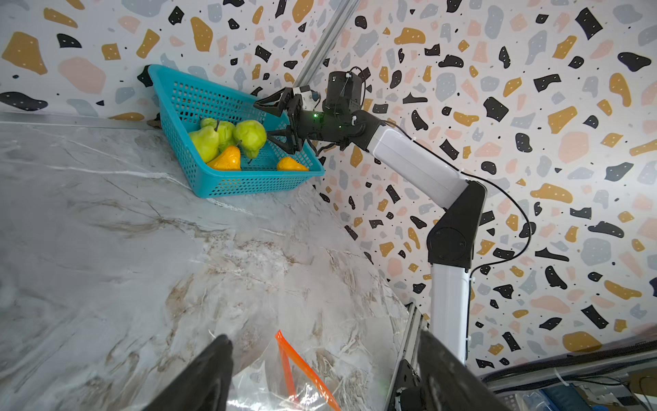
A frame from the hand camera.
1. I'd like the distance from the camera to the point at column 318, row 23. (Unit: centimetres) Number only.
62.8
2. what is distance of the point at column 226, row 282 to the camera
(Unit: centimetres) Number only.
39.6
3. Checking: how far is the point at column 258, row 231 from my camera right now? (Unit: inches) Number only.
19.9
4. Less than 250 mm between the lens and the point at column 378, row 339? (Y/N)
N
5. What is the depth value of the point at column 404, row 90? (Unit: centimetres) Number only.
63.4
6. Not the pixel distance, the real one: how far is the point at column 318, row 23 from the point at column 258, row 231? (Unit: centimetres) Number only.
55.2
